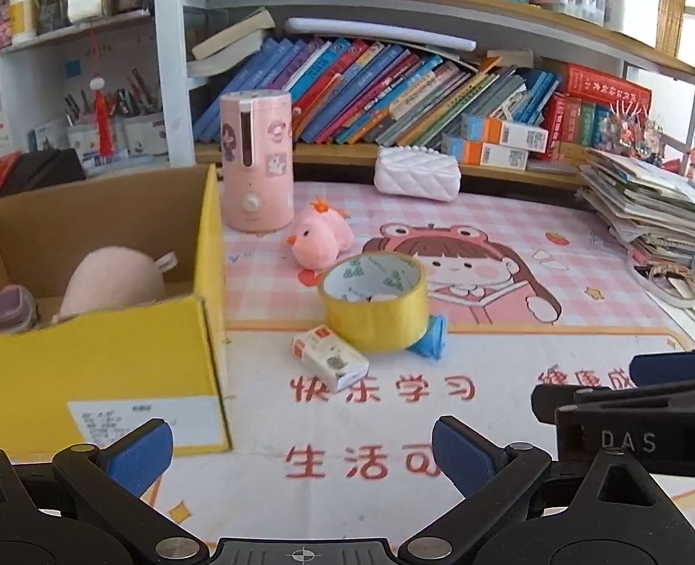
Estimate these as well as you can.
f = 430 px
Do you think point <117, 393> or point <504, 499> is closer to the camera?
point <504, 499>
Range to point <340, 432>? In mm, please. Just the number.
267
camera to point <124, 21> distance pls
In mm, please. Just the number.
569
